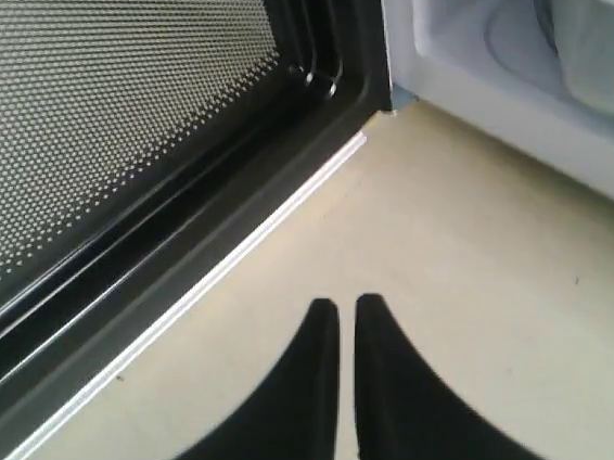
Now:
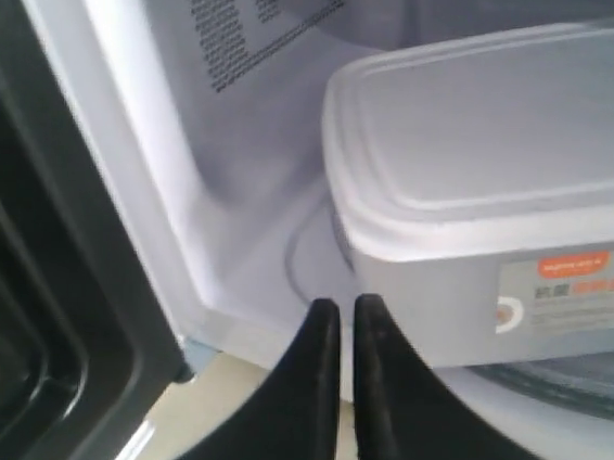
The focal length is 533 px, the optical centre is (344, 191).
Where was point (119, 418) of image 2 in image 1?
[349, 119]
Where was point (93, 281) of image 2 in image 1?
[355, 9]
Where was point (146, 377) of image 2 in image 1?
[368, 97]
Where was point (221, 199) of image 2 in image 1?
out of view
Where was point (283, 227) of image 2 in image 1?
[486, 4]
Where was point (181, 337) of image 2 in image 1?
[393, 77]
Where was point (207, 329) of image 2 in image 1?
[414, 73]
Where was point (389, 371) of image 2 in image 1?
on the gripper
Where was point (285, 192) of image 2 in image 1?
out of view
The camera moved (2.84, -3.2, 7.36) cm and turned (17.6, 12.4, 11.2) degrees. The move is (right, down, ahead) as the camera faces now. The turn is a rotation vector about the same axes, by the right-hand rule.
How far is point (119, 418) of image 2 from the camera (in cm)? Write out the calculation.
Same point in image 1: (349, 119)
Lens distortion: small
Without the rotation = (349, 119) rotated by (-17.6, -12.4, -11.2) degrees = (233, 296)
Parallax in y = 296 − 418 = -122 px
Pixels from centre = 296 − 191 = 105 px
Depth = (focal length × move down − pixels from centre × move ahead) / parallax = (533 × (-3.2) − 105 × 7.36) / (-122) = (-1705.6 − 772.8) / (-122) = -2478.4 / (-122) = 20.3 cm
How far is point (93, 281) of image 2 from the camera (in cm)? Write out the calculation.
Same point in image 1: (355, 9)
Lens distortion: small
Without the rotation = (355, 9) rotated by (-17.6, -12.4, -11.2) degrees = (222, 189)
Parallax in x = 222 − 93 = 129 px
Pixels from centre = 222 − 344 = -122 px
Depth = (focal length × move right − pixels from centre × move ahead) / parallax = (533 × 2.84 − (-122) × 7.36) / 129 = (1513.72 − (-897.92)) / 129 = 2411.64 / 129 = 18.7 cm
